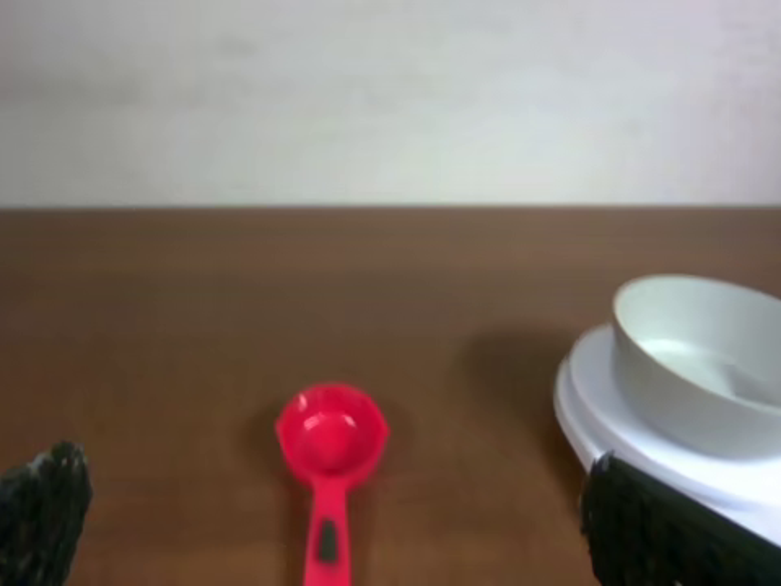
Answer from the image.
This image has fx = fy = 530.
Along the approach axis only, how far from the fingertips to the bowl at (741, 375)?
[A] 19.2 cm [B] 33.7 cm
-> A
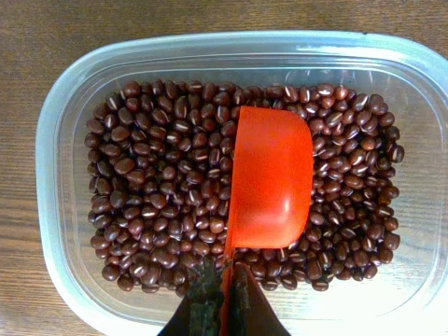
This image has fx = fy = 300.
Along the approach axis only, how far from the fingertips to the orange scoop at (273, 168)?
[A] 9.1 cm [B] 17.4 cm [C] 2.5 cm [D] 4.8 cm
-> C
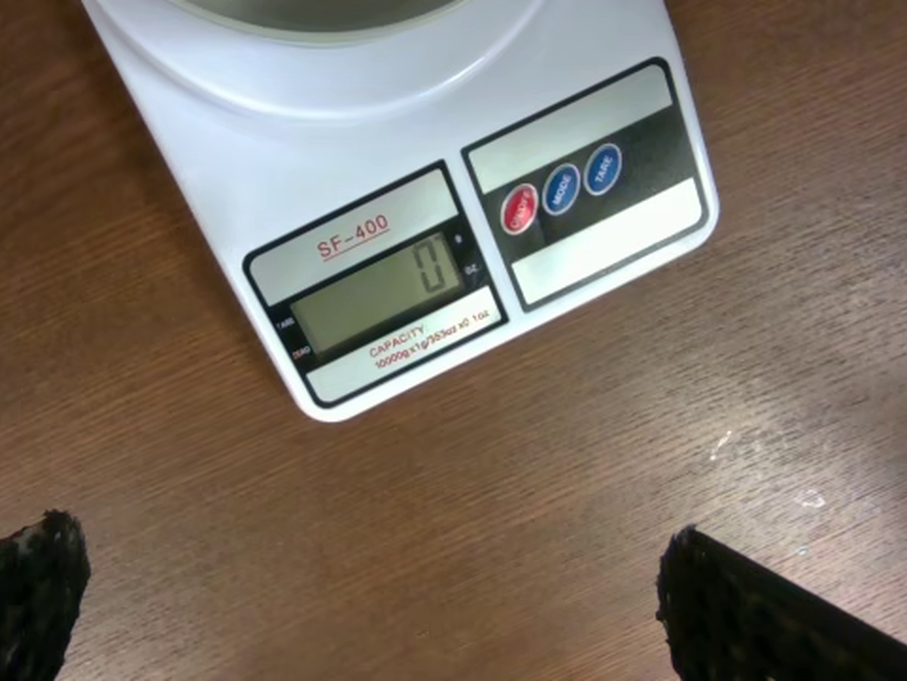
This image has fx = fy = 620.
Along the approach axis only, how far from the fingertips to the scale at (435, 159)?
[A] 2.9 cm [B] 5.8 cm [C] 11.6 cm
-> C
